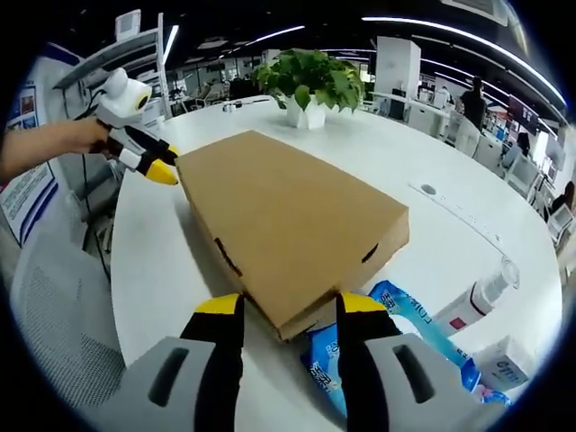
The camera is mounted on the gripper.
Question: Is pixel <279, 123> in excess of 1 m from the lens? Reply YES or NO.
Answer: NO

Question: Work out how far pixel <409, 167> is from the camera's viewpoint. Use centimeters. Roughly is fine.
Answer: 40 cm

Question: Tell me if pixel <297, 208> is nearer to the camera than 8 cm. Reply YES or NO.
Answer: NO

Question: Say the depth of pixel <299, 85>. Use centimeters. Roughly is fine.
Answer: 48 cm

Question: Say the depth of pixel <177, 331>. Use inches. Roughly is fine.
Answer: 6 in

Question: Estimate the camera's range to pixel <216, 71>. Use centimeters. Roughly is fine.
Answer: 461 cm

